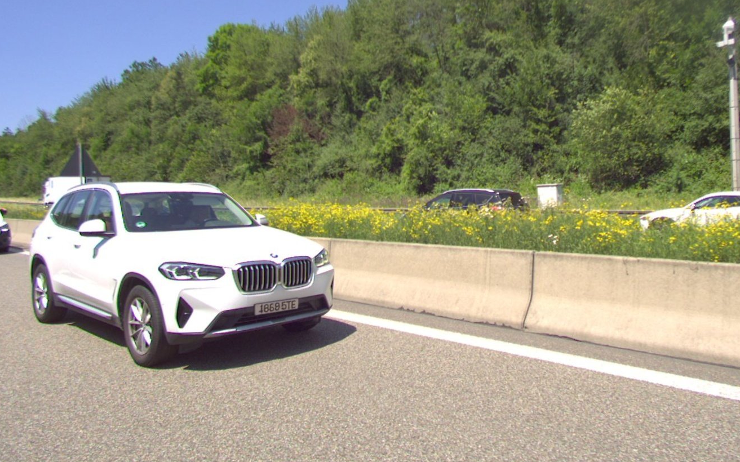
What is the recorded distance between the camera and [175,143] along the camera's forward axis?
75.5 m

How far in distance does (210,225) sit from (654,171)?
2920 centimetres

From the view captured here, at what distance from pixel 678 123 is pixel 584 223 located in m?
27.1

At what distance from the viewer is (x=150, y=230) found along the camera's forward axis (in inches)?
267

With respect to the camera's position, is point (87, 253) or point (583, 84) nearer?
point (87, 253)

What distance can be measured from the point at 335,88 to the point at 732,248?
200 feet

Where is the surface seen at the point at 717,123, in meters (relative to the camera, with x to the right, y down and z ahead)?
(19.06, -5.70, 28.89)

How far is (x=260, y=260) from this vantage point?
22.3 ft

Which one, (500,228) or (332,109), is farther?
(332,109)

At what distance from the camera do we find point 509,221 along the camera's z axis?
691cm

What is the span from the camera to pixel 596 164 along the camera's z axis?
31.0 metres

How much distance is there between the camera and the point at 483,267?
6555 millimetres

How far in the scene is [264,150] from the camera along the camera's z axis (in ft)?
203

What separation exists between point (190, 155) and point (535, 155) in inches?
2005

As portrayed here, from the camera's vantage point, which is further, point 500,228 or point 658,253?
point 500,228

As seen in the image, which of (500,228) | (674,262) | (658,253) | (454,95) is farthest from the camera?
(454,95)

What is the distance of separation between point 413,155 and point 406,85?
2094 cm

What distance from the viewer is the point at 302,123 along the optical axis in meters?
59.5

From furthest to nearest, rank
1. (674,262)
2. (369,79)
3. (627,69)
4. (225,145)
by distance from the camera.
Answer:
(225,145) → (369,79) → (627,69) → (674,262)

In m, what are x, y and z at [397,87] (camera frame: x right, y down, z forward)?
(2.60, -13.18, 52.35)

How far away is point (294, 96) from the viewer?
67.2 meters

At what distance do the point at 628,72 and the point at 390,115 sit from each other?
2208cm

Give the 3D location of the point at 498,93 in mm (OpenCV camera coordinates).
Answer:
(9614, -9936, 40786)
